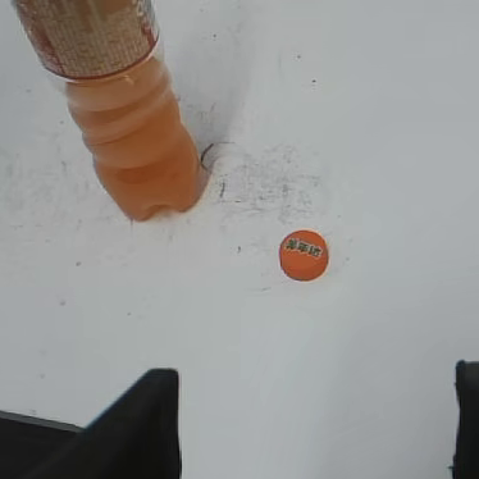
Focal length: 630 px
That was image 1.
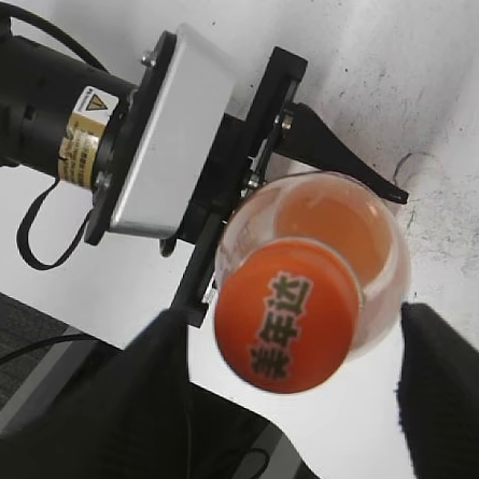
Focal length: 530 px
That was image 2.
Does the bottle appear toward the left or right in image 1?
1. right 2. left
2.
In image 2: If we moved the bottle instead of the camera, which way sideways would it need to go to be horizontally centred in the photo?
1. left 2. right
1.
